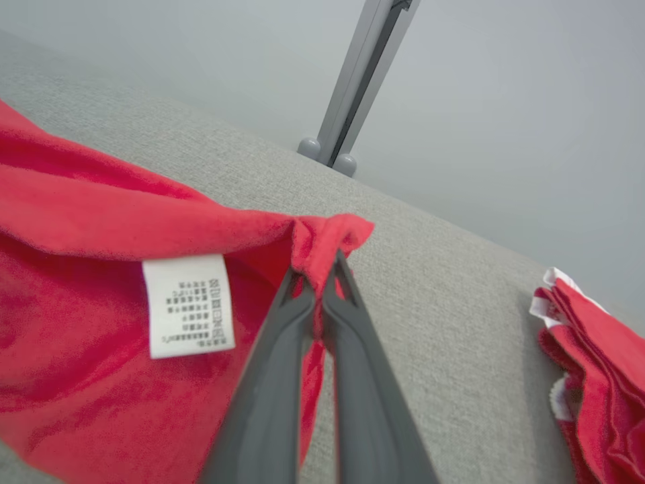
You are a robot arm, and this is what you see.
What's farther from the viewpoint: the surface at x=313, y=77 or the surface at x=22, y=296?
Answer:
The surface at x=313, y=77.
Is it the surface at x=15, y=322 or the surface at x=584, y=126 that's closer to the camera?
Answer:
The surface at x=15, y=322.
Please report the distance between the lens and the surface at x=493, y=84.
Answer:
Approx. 0.455 m.
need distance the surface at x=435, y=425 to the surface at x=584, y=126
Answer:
Approx. 0.505 m.
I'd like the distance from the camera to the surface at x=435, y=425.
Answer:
Approx. 0.150 m.
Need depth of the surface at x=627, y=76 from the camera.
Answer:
Approx. 0.405 m.
